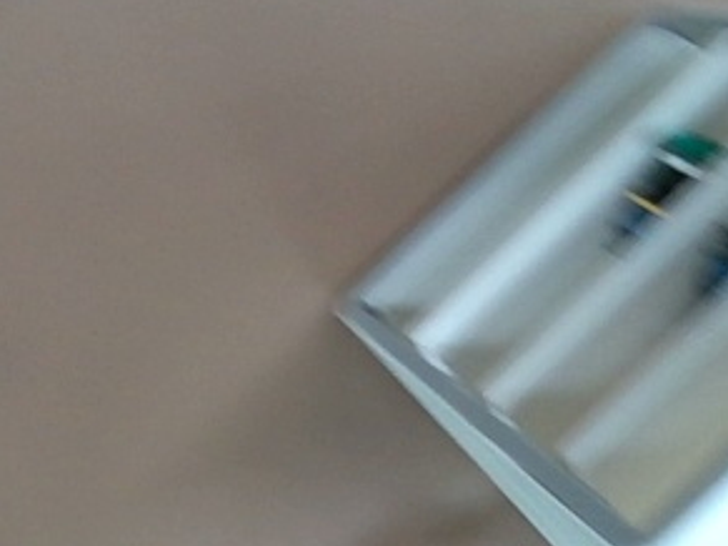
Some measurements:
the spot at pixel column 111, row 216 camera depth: 54.8 centimetres.
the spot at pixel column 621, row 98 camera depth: 63.9 centimetres.
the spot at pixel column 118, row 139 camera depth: 53.5 centimetres.
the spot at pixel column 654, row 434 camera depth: 45.9 centimetres.
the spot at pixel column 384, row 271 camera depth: 63.1 centimetres.
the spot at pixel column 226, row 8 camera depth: 53.8 centimetres.
